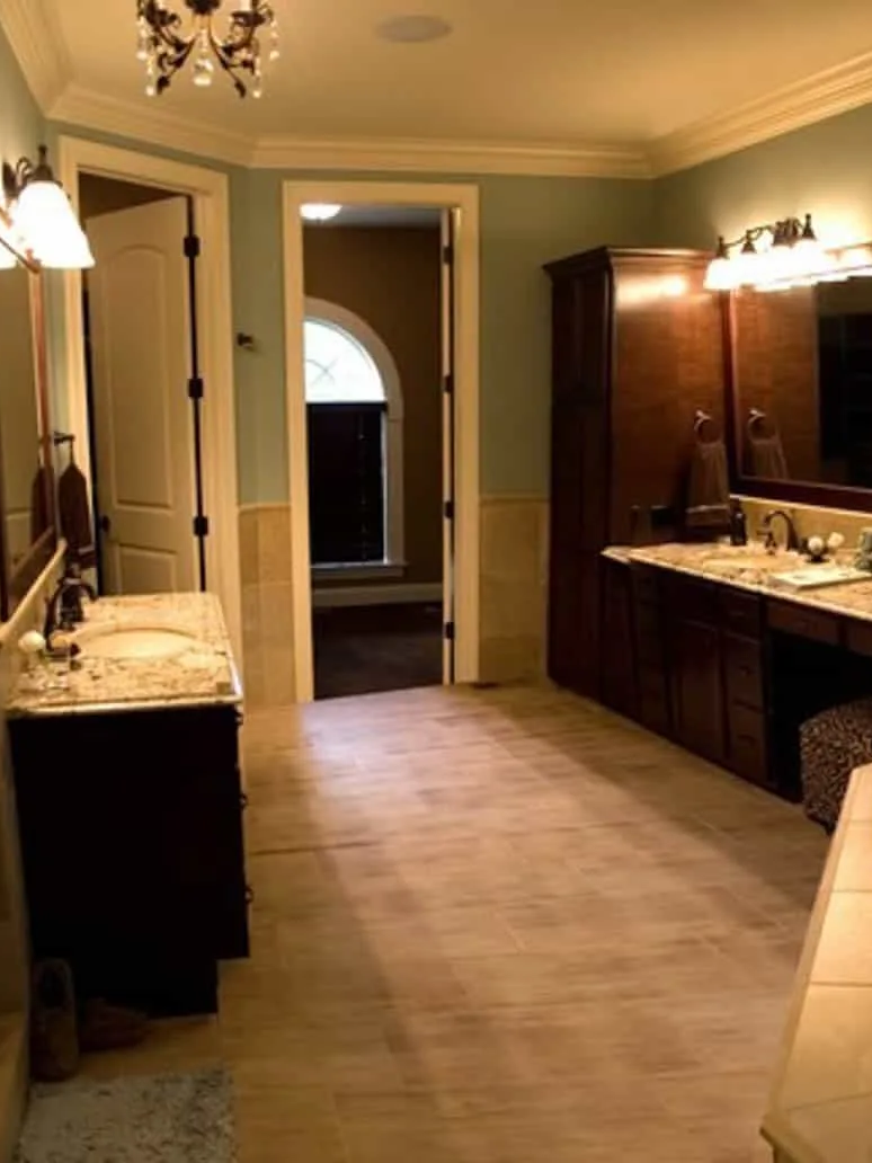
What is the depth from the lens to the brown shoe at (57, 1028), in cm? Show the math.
Edge pixels: (50, 958), (56, 1081)
True span across the line of sight ≈ 26.5 cm
Span in the image = √((56 - 50)² + (1081 - 958)²) = 123 px
Focal length ≈ 1370 px
Depth = focal length × true span / span in the image = 1370 × 26.5 / 123 = 295.2 cm
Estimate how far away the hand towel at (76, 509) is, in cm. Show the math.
Edge pixels: (69, 462), (81, 569)
True span across the line of sight ≈ 35.0 cm
Span in the image = √((81 - 69)² + (569 - 462)²) = 108 px
Depth = focal length × true span / span in the image = 1370 × 35.0 / 108 = 444.0 cm
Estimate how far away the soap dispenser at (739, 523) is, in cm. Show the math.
Edge pixels: (736, 500), (738, 546)
True span across the line of sight ≈ 19.4 cm
Span in the image = √((738 - 736)² + (546 - 500)²) = 46 px
Depth = focal length × true span / span in the image = 1370 × 19.4 / 46 = 577.8 cm
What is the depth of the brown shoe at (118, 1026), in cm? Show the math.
Edge pixels: (78, 1026), (149, 1026)
True span across the line of sight ≈ 15.7 cm
Span in the image = 149 - 78 = 71 px
Depth = focal length × true span / span in the image = 1370 × 15.7 / 71 = 302.9 cm
